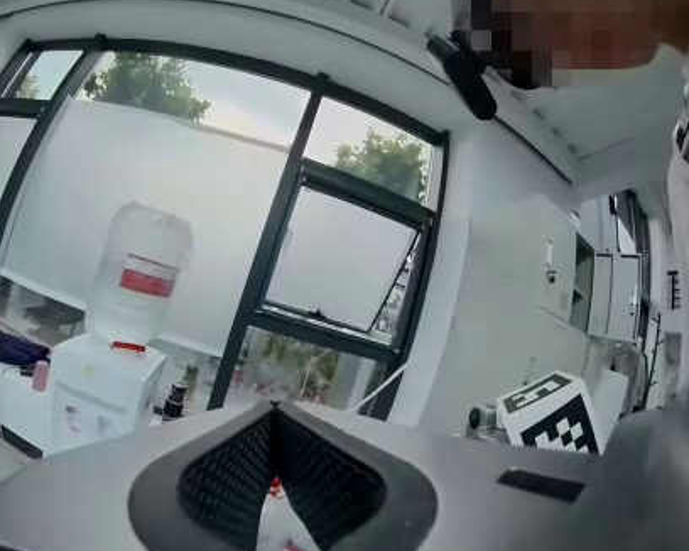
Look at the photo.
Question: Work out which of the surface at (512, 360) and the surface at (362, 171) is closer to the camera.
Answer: I'd say the surface at (512, 360).

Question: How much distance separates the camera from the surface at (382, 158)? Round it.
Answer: About 1.6 m.

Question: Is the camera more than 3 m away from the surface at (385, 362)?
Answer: No

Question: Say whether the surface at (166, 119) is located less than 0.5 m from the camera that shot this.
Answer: No

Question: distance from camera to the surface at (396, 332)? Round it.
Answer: Depth: 1.5 m.

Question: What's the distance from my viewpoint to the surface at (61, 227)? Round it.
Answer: The surface at (61, 227) sits about 0.9 m away.

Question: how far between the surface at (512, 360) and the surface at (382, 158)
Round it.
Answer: I'd say 1.4 m.

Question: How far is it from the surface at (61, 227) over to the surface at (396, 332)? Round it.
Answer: Roughly 2.1 m in a straight line.

